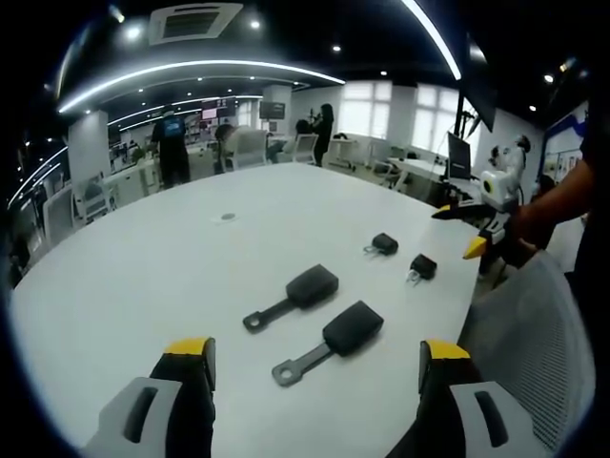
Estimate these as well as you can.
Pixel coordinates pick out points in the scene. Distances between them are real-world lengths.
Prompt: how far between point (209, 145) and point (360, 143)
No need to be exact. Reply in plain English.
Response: Looks like 3.5 m.

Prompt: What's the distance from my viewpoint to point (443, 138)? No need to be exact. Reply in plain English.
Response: Roughly 2.9 m from the viewpoint.

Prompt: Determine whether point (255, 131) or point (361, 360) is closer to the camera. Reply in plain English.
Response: Looks like point (361, 360).

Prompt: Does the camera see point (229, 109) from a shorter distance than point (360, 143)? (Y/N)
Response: Y

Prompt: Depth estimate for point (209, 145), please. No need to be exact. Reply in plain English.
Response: 2.7 m.

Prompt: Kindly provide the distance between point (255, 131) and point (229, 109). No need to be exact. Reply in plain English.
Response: My estimate is 1.2 m.

